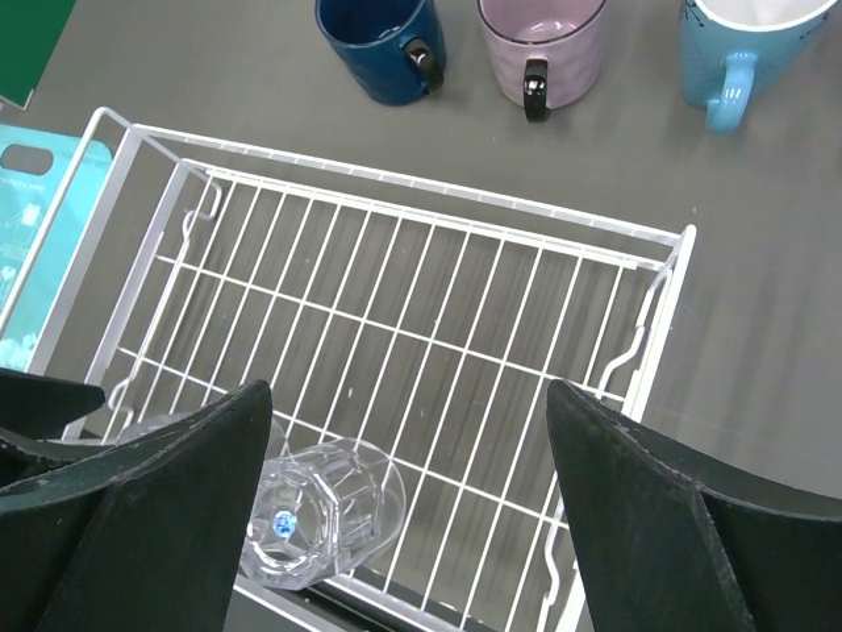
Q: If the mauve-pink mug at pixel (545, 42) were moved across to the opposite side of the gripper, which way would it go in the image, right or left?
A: left
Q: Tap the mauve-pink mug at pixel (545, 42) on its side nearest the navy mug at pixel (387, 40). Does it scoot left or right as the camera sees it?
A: right
